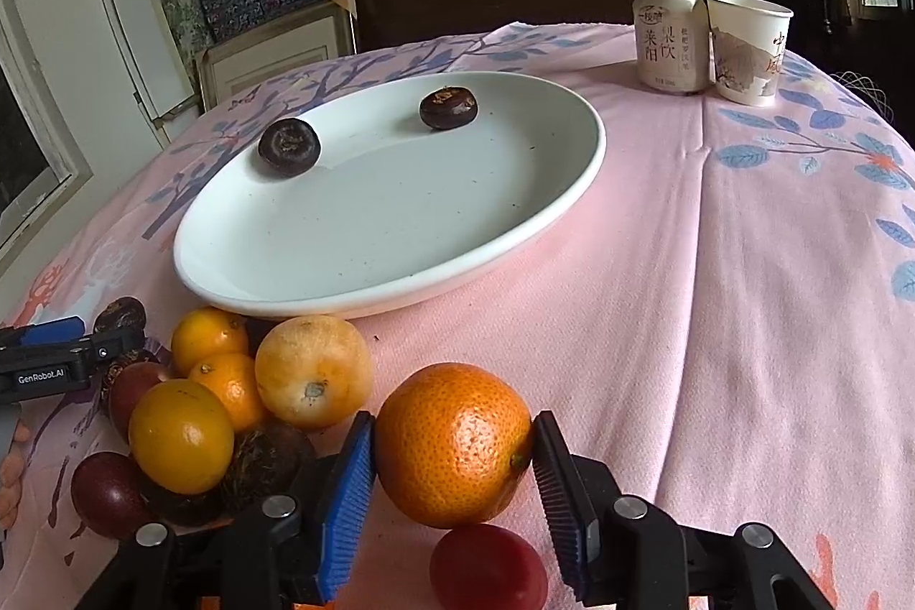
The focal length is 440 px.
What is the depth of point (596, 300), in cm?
17.3
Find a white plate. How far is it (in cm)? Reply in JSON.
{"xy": [400, 210], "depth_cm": 23.9}
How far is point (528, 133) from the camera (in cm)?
26.7
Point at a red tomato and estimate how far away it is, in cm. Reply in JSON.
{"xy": [488, 576], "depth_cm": 8.7}
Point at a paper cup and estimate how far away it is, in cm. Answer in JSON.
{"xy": [747, 28], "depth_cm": 21.7}
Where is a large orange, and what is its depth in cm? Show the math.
Location: (452, 433)
Edges: (374, 445), (531, 445)
Span in the image = 531 − 374 = 157 px
Actual span ≈ 3.9 cm
Depth = focal length × actual span ÷ span in the image = 440 × 3.9 ÷ 157 = 10.9 cm
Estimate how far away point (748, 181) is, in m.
0.199
